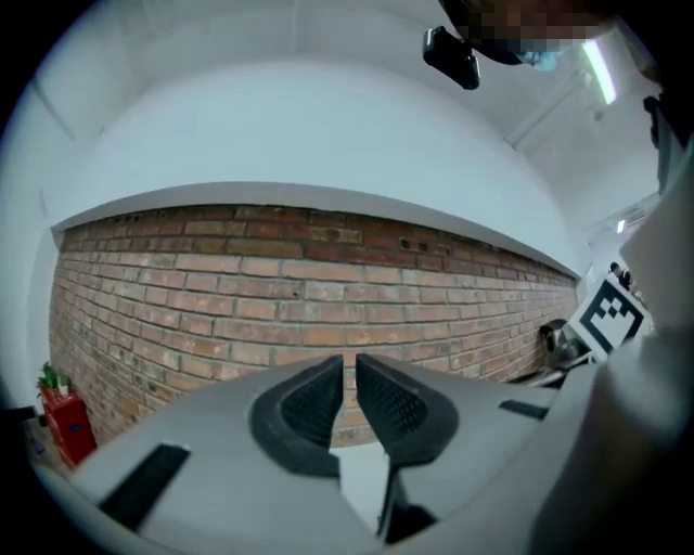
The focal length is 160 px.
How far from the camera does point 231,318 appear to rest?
1.220 feet

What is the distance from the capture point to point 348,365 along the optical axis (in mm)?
402

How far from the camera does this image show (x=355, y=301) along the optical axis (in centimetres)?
44.7

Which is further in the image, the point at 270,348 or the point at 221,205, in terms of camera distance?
the point at 221,205

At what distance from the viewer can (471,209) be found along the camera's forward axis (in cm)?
45.1

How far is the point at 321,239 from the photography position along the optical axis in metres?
0.470

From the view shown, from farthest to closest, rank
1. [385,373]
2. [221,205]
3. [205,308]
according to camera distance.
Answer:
[221,205], [205,308], [385,373]

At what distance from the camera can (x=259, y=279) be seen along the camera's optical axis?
412mm

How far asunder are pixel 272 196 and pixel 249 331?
0.356 meters

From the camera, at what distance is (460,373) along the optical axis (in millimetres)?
456

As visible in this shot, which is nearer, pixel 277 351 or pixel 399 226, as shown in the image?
pixel 277 351

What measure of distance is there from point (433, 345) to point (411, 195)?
452mm

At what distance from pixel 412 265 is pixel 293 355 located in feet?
1.455

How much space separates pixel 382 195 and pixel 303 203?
21.1 cm

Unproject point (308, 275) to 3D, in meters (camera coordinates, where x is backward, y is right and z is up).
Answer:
(-0.438, -0.107, 0.002)

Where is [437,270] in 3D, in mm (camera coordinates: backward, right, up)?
(-530, 314, 21)

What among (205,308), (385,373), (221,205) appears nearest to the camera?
(385,373)

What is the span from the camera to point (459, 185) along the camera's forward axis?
0.464 meters

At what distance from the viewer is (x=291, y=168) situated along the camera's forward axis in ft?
1.125

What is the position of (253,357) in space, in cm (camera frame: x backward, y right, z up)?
(-36.0, -24.1, -20.7)

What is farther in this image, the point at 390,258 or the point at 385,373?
the point at 390,258

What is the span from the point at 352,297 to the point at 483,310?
541mm

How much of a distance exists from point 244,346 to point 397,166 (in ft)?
2.136
